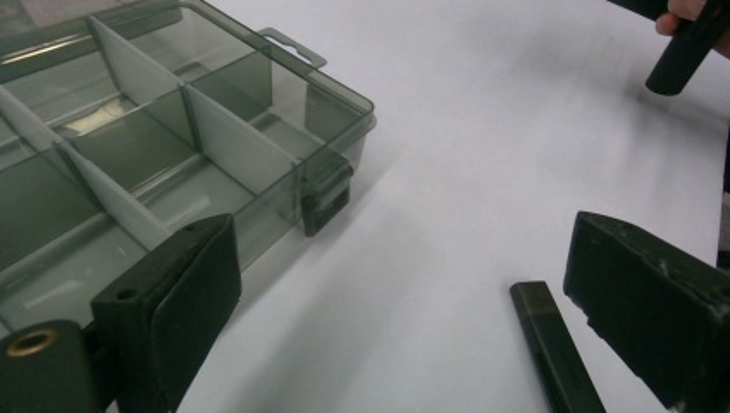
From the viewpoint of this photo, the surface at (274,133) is 201mm away.
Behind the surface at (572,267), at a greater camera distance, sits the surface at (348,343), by 56mm.
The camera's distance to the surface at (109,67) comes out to 184mm.
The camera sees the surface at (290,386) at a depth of 133mm.
